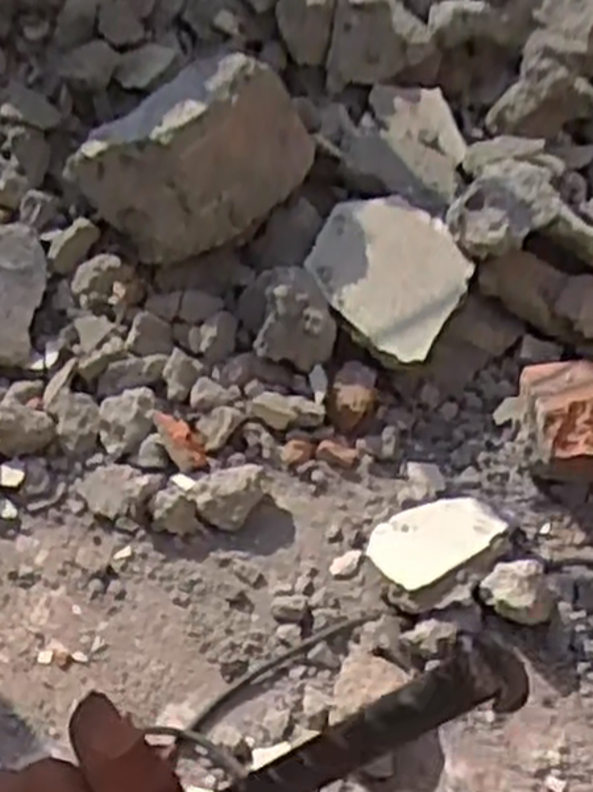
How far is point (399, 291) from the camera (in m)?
0.874
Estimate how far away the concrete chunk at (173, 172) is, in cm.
88.5
